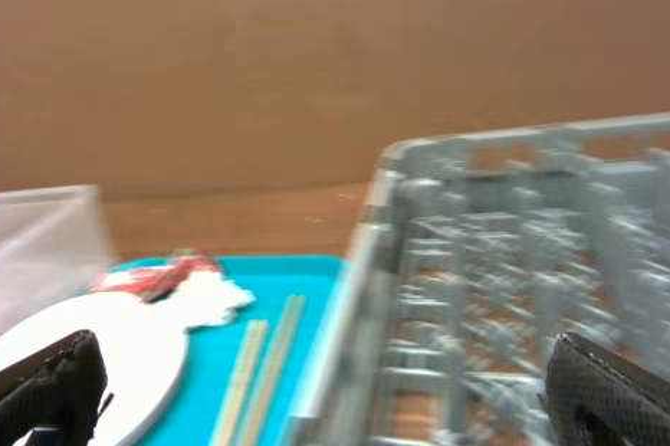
The grey rack at (597, 229) lies roughly 37.8 cm from the fingertips.
